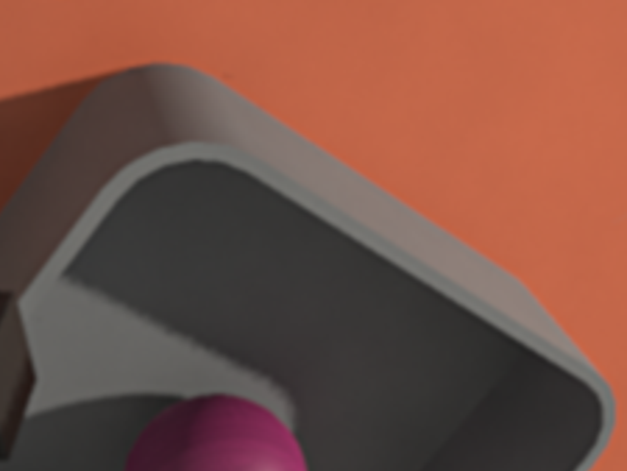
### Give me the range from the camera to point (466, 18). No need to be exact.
Around 323 mm.

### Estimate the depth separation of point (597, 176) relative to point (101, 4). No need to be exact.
Around 72 mm.

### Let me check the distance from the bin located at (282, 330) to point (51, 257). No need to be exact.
Around 111 mm.

